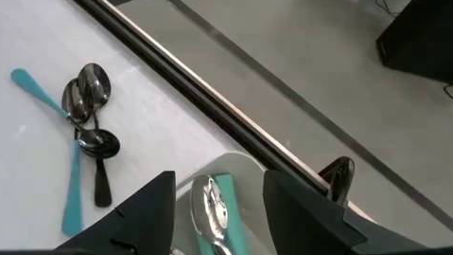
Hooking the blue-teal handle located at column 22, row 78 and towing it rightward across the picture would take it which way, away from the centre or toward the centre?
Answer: toward the centre
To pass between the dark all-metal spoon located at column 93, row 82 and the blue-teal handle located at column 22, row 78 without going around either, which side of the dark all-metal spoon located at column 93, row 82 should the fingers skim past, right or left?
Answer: left
